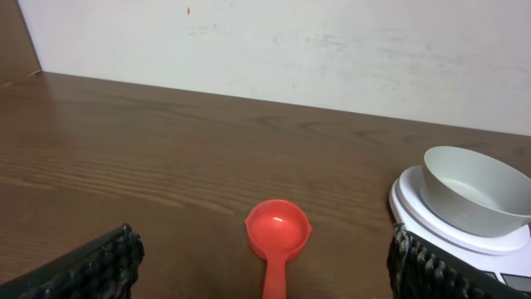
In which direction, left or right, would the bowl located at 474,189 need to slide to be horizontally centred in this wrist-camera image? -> left
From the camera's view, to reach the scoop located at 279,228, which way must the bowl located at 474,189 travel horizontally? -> left
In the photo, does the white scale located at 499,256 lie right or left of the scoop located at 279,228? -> right
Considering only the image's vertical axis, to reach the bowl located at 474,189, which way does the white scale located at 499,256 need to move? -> up
